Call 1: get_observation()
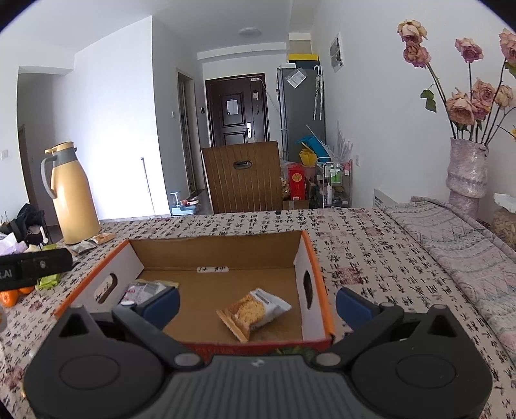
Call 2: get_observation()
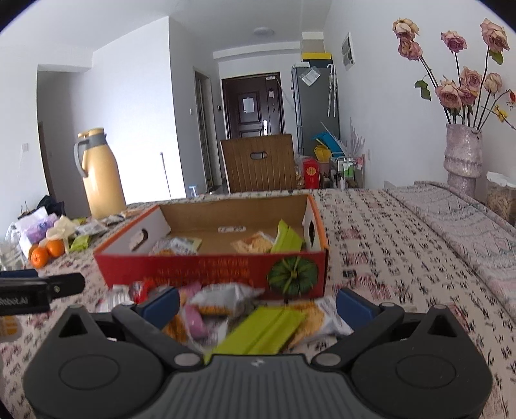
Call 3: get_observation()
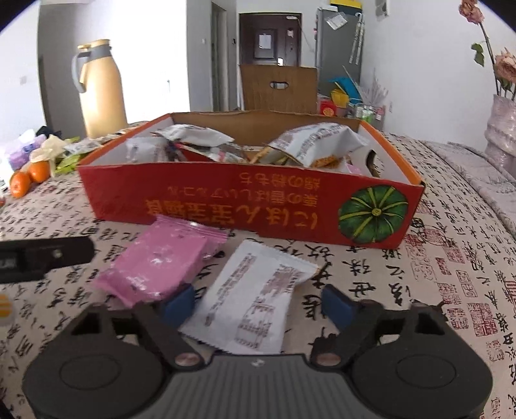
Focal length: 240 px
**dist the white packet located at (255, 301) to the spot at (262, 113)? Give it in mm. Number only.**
306

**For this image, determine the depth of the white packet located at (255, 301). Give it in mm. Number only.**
131

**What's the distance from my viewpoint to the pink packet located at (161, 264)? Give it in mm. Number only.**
154

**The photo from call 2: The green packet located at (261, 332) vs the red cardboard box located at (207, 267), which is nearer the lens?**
green packet

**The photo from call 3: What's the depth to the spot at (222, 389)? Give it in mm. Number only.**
46

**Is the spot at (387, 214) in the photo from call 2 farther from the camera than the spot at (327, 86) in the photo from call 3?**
No.

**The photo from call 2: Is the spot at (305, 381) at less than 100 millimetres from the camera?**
Yes.

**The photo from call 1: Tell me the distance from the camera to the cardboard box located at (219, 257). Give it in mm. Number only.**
407

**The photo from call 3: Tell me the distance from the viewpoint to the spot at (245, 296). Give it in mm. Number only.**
134

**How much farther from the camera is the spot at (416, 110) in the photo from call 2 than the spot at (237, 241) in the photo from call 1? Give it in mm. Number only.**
467

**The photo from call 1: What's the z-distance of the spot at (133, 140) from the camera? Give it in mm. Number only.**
2422

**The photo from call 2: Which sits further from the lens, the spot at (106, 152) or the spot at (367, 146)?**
spot at (367, 146)

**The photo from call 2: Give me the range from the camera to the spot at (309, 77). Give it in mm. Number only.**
2504

